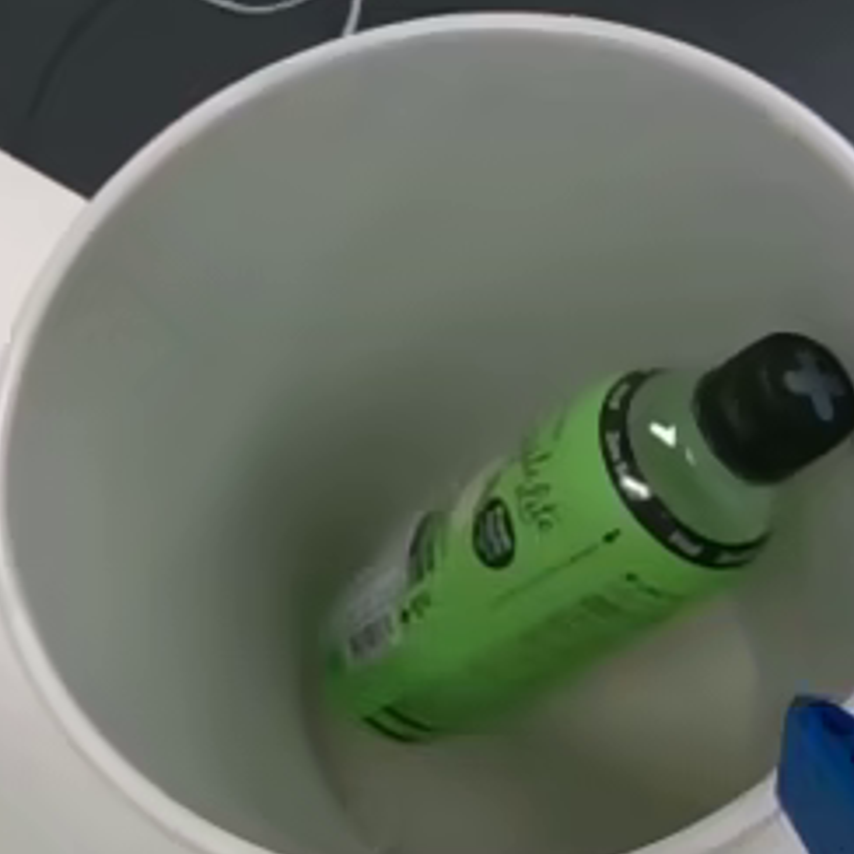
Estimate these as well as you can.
What does the plastic bottle measure across?
5.8 cm or so.
If I'm looking through this camera, how far away is the plastic bottle?
Somewhere near 34.3 cm.
